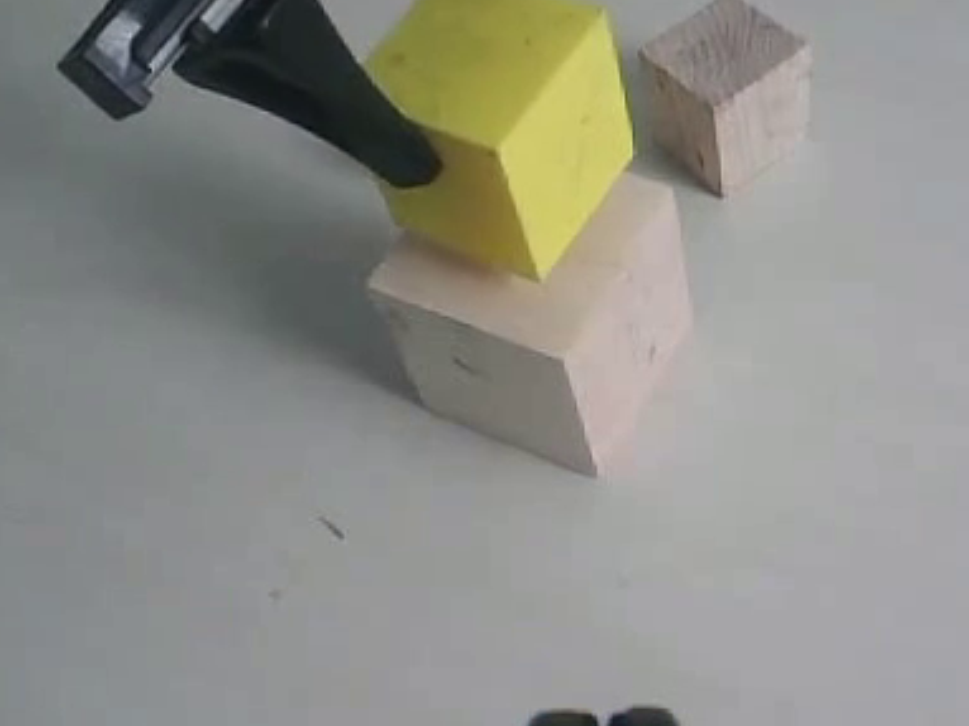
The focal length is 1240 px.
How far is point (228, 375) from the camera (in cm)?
52.0
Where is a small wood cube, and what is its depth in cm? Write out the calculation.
Position in the image: (729, 74)
Edge pixels: (659, 139), (802, 39)
Apparent span = √((802 − 659)² + (139 − 39)²) = 174 px
Physical span ≈ 7.4 cm
Depth = focal length × physical span / apparent span = 1240 × 7.4 / 174 = 52.7 cm
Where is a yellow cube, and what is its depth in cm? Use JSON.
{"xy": [504, 69], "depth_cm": 35.9}
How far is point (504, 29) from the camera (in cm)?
36.7
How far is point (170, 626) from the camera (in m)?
0.46
